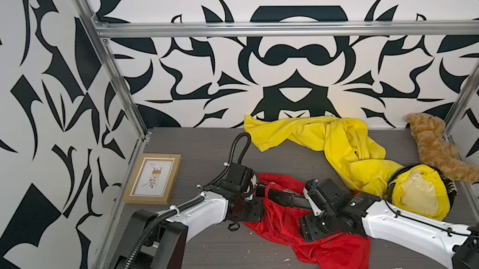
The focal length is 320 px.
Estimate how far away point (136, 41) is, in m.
0.98
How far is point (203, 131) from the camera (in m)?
1.24
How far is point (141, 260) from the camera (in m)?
0.50
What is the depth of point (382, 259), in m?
0.89
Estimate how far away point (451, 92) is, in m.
1.14
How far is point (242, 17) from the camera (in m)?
0.93
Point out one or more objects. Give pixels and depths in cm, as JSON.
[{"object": "wooden framed picture", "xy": [155, 178], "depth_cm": 106.6}, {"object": "brown teddy bear", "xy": [435, 148], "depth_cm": 106.9}, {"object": "black belt on yellow trousers", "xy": [451, 189], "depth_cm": 102.7}]
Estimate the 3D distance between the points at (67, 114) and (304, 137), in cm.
70.8
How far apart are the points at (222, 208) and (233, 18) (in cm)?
58.4
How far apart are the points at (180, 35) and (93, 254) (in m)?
0.71
